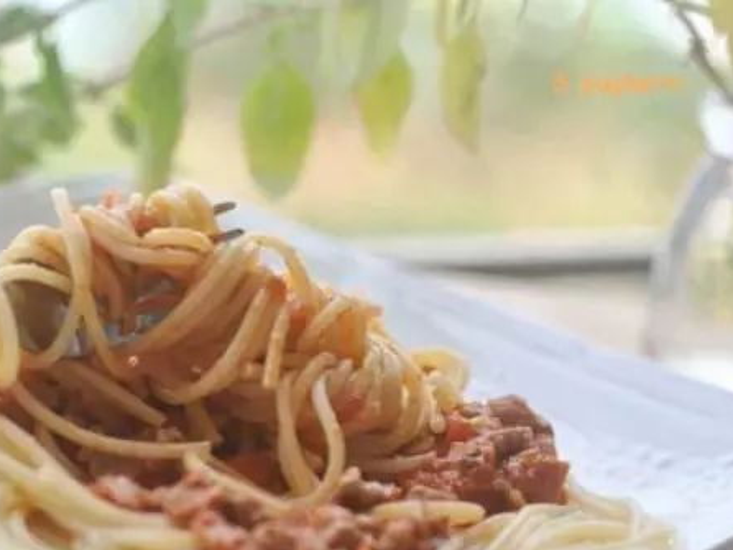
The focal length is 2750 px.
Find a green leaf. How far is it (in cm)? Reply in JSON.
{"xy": [156, 102], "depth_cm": 75.4}
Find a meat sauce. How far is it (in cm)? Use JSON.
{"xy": [316, 537], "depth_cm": 58.7}
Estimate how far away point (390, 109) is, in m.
0.785
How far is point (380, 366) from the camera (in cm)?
68.3
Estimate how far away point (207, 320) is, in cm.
66.6
